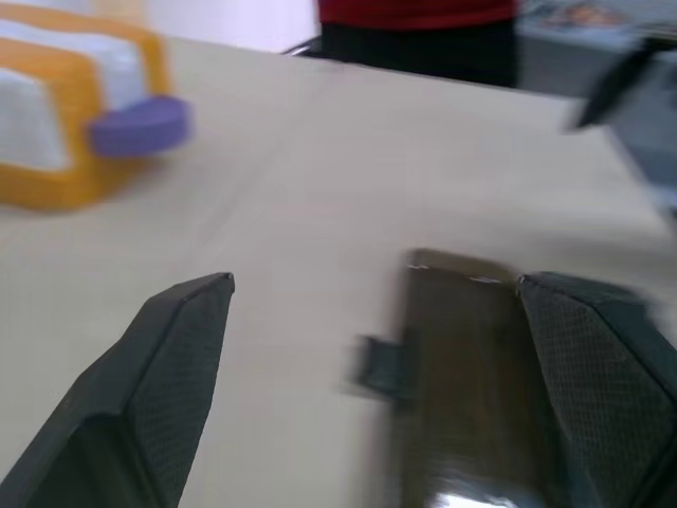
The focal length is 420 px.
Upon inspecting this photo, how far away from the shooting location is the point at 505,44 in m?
0.814

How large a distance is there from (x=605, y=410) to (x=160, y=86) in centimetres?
40.7

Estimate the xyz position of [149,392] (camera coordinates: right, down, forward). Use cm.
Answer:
(-2.7, 2.0, 6.0)

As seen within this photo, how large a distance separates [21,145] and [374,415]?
0.300 meters

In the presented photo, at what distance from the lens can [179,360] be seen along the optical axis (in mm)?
69

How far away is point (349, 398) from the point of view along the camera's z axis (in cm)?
21.5

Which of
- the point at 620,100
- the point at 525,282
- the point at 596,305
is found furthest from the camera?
the point at 620,100

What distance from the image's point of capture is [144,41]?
34.9 cm

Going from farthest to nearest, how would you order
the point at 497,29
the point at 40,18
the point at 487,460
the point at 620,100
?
the point at 497,29
the point at 40,18
the point at 620,100
the point at 487,460

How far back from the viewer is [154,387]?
62 mm

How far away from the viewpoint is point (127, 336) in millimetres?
67

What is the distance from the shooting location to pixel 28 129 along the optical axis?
0.284 m

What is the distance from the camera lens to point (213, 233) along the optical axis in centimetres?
31.5

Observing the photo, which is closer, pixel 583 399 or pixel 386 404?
pixel 583 399

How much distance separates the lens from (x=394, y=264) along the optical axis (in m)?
0.298

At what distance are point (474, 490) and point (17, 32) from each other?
1.429ft

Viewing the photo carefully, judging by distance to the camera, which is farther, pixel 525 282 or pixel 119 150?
pixel 119 150

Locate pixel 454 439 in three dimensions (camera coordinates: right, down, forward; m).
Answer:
(0.056, 0.089, 0.203)

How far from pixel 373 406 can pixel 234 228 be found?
0.581 feet

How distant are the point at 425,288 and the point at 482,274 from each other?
0.156 ft

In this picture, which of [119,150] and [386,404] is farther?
[119,150]

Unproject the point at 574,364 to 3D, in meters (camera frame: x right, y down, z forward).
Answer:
(0.044, 0.020, 0.078)

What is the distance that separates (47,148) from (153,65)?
0.124 meters
